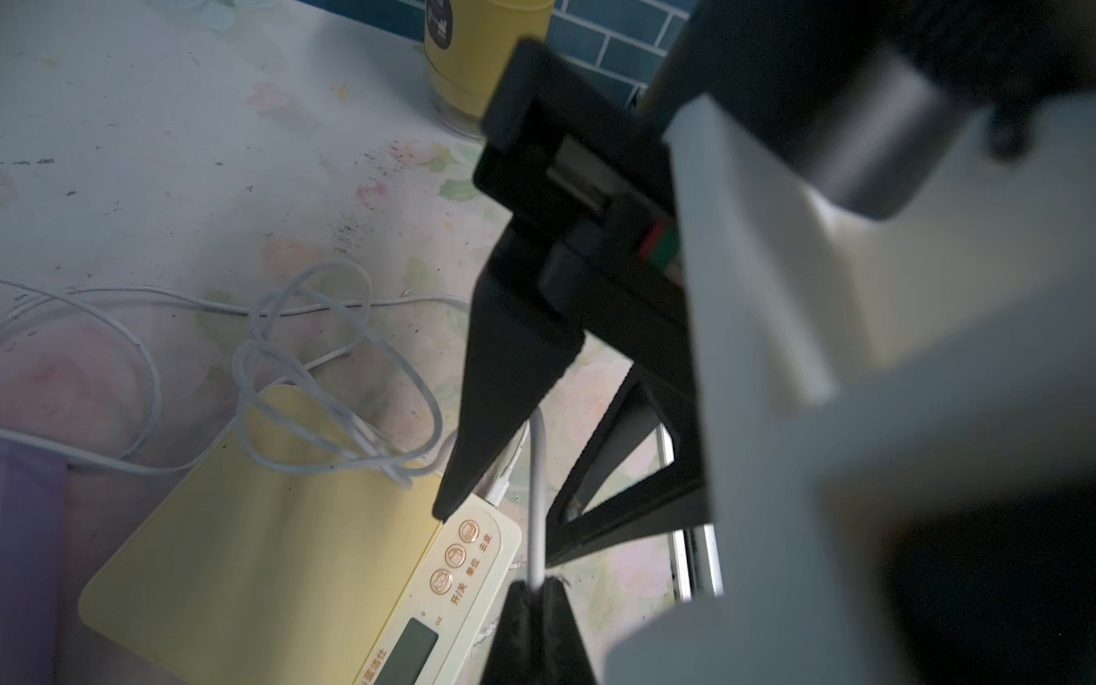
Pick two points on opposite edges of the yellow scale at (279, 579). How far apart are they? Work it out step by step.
Real size: about 17.4 cm
Edges: (129, 539), (483, 618)
Apparent size = sqrt((483 - 129)^2 + (618 - 539)^2) = 363 px
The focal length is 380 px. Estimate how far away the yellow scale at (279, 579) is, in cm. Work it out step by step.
Depth = focal length * real size / apparent size = 380 * 17.4 / 363 = 18.2 cm
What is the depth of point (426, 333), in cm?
29.8
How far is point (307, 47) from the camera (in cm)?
38.2
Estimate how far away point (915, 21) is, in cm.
5.0
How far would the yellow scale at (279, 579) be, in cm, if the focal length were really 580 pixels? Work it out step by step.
Depth = focal length * real size / apparent size = 580 * 17.4 / 363 = 27.8 cm
